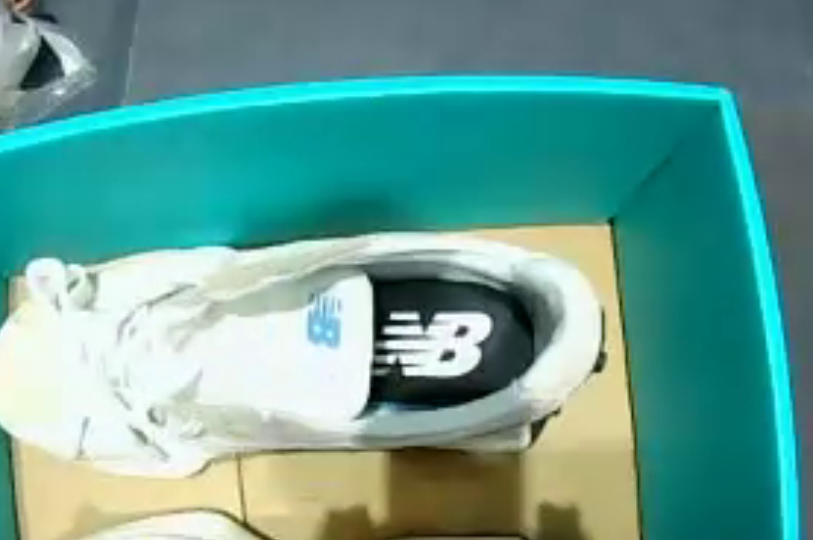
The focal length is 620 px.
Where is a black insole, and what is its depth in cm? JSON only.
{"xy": [453, 341], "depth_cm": 26.2}
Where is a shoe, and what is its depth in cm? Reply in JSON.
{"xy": [165, 359], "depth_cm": 26.4}
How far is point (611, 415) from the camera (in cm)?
32.9
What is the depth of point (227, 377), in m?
0.261
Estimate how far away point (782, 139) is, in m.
0.369
